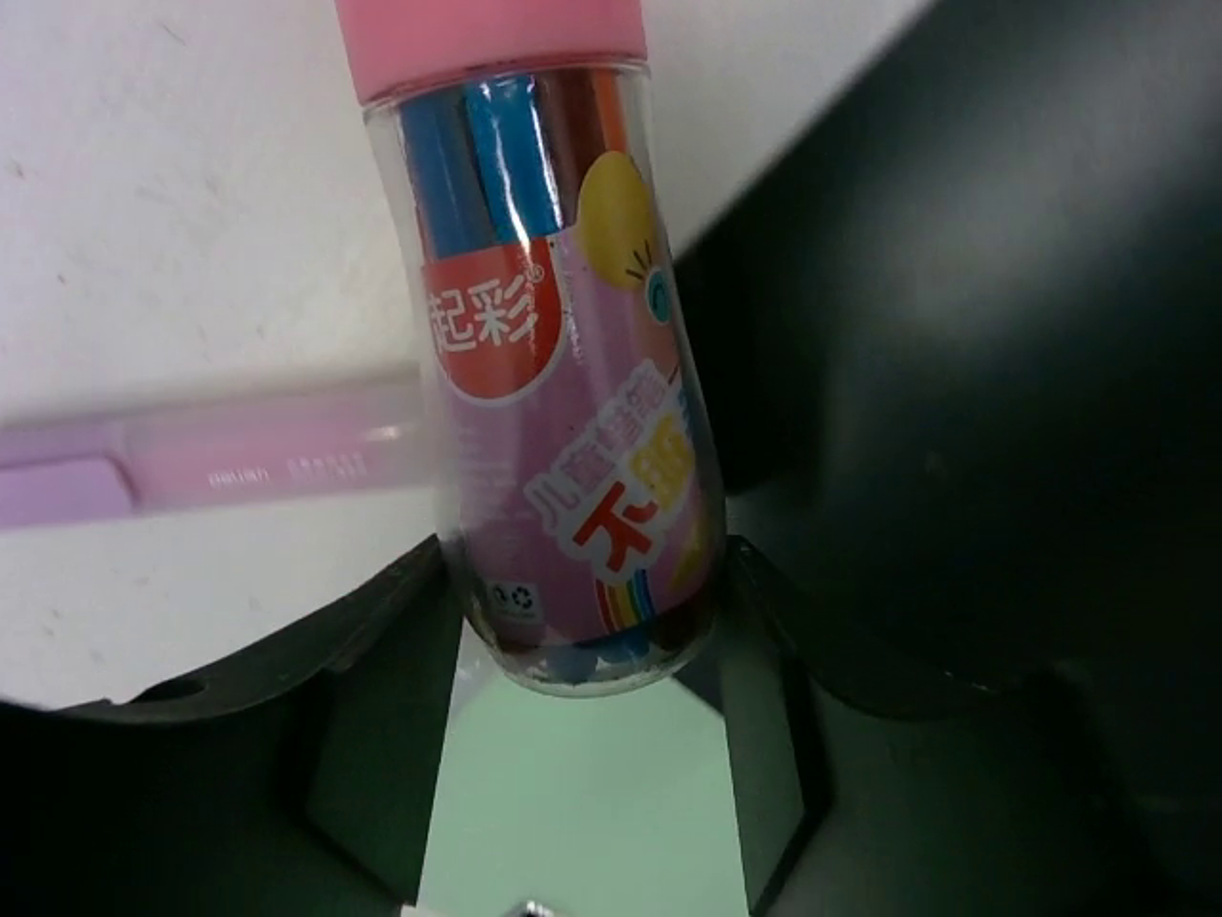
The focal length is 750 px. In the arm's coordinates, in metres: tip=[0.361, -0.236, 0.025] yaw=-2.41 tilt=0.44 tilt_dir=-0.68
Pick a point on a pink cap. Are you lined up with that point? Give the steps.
Pink cap: pixel (405, 42)
Spot straight below the gripper: (587, 550)
Offset right in the image ≈ -0.020 m
Offset up in the image ≈ 0.089 m
Image right, in the arm's axes = (cos(yaw), sin(yaw)) = (cos(-2.41), sin(-2.41)) = (-0.744, -0.668)
Image up, in the arm's axes = (-sin(yaw), cos(yaw)) = (0.668, -0.744)
Move = offset right × image right + offset up × image up = -0.020 × (-0.744, -0.668) + 0.089 × (0.668, -0.744) = (0.074, -0.053) m
Target = tip + move = (0.361, -0.236) + (0.074, -0.053) = (0.435, -0.289) m
Distance to move = √(0.074² + (-0.053)²) = 0.091 m
Lined up (within 0.02 m)? 0.091 ≥ 0.02, so no
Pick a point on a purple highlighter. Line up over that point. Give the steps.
Purple highlighter: pixel (354, 438)
Spot straight below the gripper: (587, 550)
Offset right in the image ≈ -0.051 m
Offset up in the image ≈ 0.018 m
Image right, in the arm's axes = (cos(yaw), sin(yaw)) = (cos(-2.41), sin(-2.41)) = (-0.744, -0.668)
Image up, in the arm's axes = (-sin(yaw), cos(yaw)) = (0.668, -0.744)
Move = offset right × image right + offset up × image up = -0.051 × (-0.744, -0.668) + 0.018 × (0.668, -0.744) = (0.050, 0.021) m
Target = tip + move = (0.361, -0.236) + (0.050, 0.021) = (0.411, -0.215) m
Distance to move = √(0.050² + 0.021²) = 0.054 m
Lined up before moving (within 0.02 m)? 0.054 ≥ 0.02, so no
